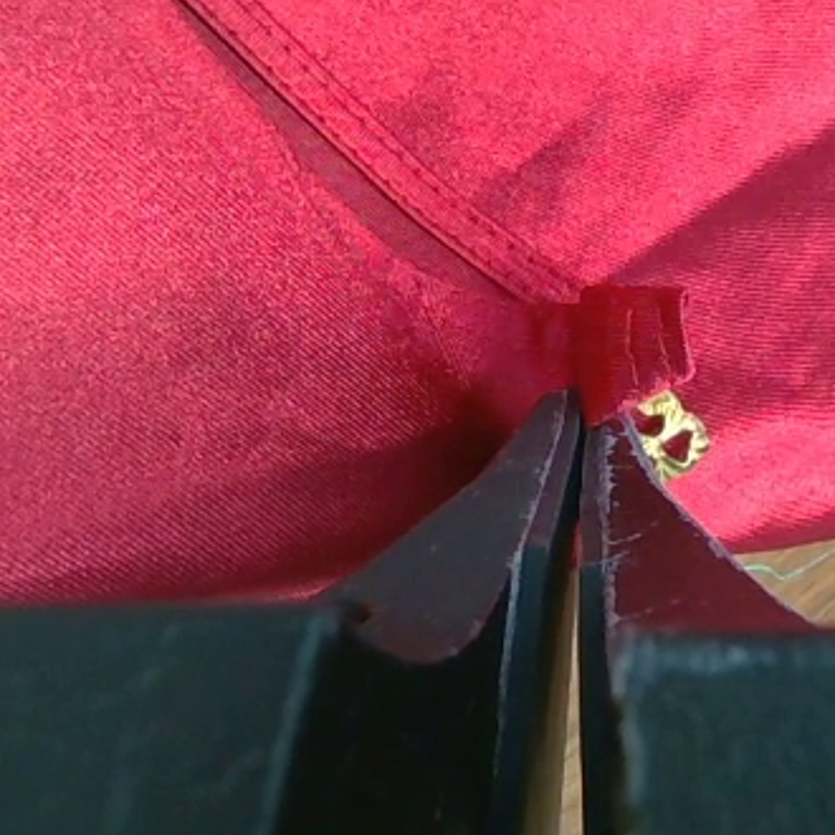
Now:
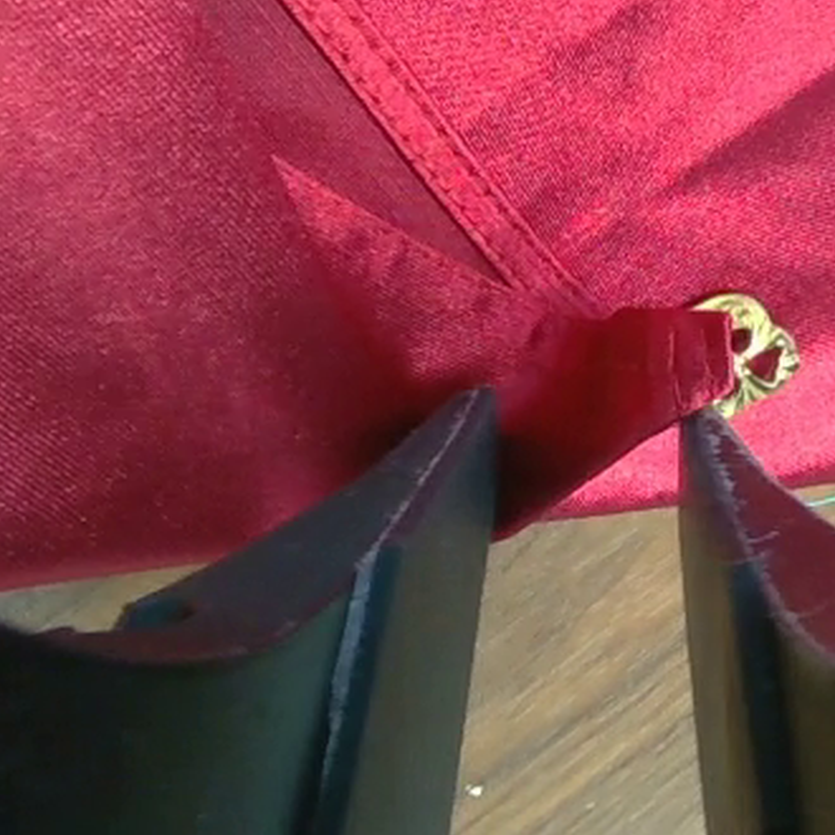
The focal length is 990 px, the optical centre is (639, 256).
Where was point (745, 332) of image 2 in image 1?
[659, 418]
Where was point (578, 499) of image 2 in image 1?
hidden
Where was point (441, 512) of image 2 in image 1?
on the gripper
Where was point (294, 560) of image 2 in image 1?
on the gripper
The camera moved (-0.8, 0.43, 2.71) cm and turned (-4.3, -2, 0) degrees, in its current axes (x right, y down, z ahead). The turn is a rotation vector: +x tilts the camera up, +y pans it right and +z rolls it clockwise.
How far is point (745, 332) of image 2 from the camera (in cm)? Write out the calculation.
Match in image 1: (659, 418)
Lens distortion: small
With the camera's turn undone = (659, 418) rotated by (4.3, 2, 0) degrees = (693, 343)
Shift in x = 693 - 745 = -52 px
Pixels from centre = 693 - 639 = 54 px
Depth = (focal length * move right - pixels from centre * move ahead) / shift = (990 * (-0.8) - 54 * 2.71) / (-52) = (-792 - 146.34) / (-52) = -938.34 / (-52) = 18.0 cm
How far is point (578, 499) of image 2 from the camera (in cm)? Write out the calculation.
Match in image 1: hidden, so can't triangulate
Depth: about 17.2 cm
